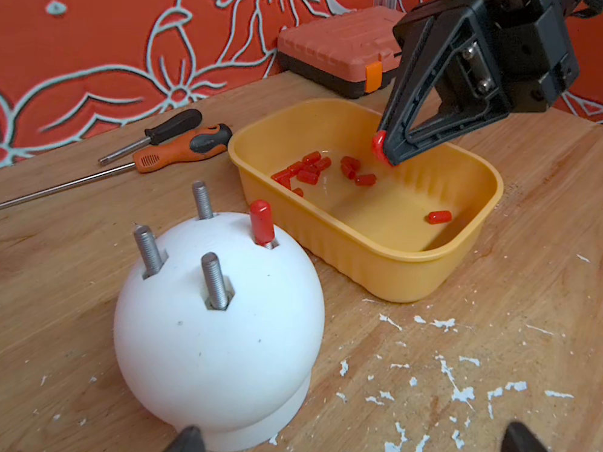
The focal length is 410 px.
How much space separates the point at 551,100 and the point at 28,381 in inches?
14.67

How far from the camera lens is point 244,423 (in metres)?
0.227

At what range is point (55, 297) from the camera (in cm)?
35.7

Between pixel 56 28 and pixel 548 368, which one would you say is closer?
pixel 548 368

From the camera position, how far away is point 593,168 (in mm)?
461

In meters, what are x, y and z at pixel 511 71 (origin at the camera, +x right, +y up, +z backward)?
(0.121, 0.083, -0.216)

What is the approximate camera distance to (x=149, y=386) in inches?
8.32

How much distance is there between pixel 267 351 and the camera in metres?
0.207

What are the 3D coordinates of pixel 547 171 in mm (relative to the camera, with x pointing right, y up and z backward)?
(301, 62, -460)

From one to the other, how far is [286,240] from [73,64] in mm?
439

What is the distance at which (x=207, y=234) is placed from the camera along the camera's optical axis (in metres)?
0.224

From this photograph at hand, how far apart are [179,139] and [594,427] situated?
456 millimetres

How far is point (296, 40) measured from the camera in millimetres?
659

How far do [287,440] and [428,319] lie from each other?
135 millimetres

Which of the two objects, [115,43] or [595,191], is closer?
[595,191]

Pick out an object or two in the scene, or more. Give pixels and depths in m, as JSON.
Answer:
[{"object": "dome", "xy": [217, 341], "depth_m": 0.199}]

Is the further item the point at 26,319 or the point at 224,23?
the point at 224,23

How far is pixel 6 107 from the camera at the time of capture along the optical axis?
50.9cm
